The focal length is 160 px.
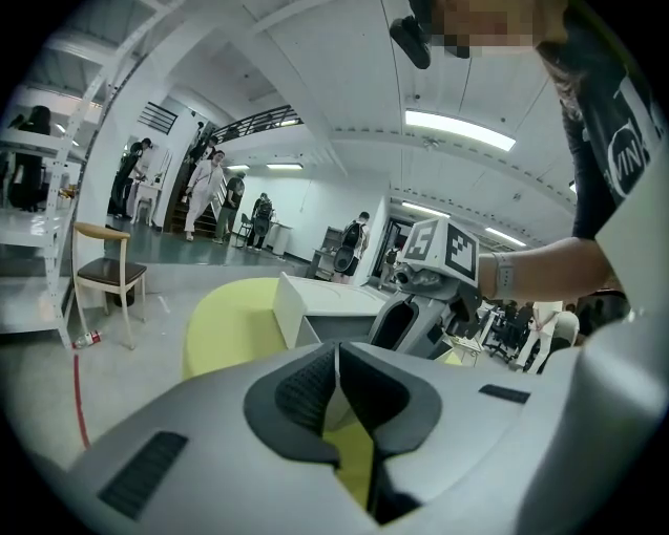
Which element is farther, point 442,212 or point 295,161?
point 295,161

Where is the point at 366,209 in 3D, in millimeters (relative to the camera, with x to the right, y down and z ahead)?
(699, -1297, 3365)

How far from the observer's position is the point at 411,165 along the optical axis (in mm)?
2561

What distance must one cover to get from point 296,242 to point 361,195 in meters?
1.945

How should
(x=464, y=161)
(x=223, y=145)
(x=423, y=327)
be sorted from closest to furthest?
(x=423, y=327) → (x=464, y=161) → (x=223, y=145)

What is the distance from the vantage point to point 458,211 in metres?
3.267

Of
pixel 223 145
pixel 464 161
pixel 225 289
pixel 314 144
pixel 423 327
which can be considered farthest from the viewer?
pixel 223 145

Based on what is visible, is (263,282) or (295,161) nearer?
(263,282)

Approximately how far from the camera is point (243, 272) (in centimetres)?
198.6

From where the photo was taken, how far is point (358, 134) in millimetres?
2098

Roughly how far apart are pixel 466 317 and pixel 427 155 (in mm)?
3095

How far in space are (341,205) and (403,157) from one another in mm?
1655

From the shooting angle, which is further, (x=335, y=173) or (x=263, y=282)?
(x=335, y=173)

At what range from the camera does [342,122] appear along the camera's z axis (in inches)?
78.50

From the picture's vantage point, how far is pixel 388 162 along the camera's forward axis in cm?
274.1

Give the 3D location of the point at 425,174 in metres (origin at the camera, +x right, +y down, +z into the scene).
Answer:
(1.823, -1.861, 2.646)

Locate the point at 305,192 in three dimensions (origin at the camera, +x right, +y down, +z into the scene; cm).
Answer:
(-75.9, -194.3, 383.4)

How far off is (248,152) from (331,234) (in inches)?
126.74

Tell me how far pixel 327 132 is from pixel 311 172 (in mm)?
1663

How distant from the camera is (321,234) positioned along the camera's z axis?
12.135 ft

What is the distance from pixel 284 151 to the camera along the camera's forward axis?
323.9cm

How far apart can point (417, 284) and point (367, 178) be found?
382.6 cm

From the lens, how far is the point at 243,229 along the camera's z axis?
14.486ft
